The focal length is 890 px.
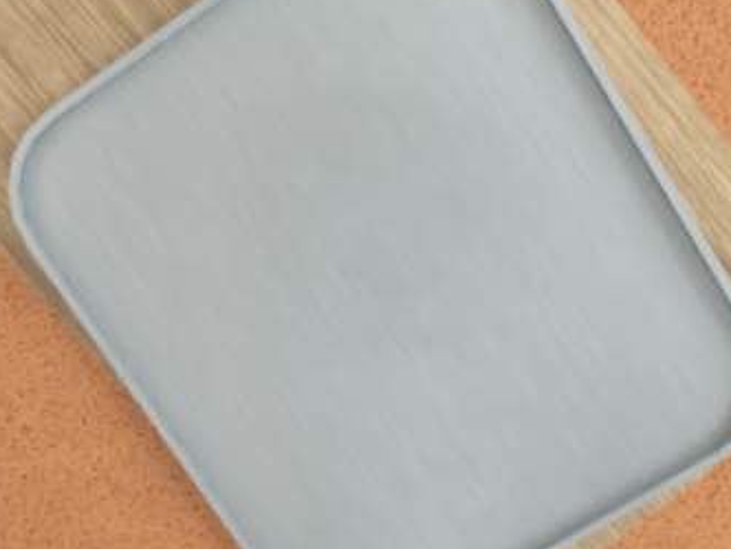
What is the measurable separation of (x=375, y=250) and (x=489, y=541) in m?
0.15

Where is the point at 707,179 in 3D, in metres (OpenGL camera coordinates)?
(0.155, 0.043, -0.417)

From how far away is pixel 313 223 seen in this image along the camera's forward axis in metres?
0.42

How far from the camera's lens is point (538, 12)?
0.41 metres

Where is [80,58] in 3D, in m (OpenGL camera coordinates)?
(-0.131, 0.099, -0.412)

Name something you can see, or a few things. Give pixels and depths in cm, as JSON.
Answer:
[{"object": "tray", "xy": [393, 267], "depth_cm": 42.0}]

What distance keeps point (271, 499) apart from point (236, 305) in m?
0.10

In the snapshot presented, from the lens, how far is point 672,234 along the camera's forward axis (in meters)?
0.42

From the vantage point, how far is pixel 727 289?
41.2 centimetres

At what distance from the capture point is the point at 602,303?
0.42m

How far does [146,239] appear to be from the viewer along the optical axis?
16.52 inches

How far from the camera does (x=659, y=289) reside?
1.380 feet

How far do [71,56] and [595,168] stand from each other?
245mm

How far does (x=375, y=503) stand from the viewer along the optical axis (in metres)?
0.44
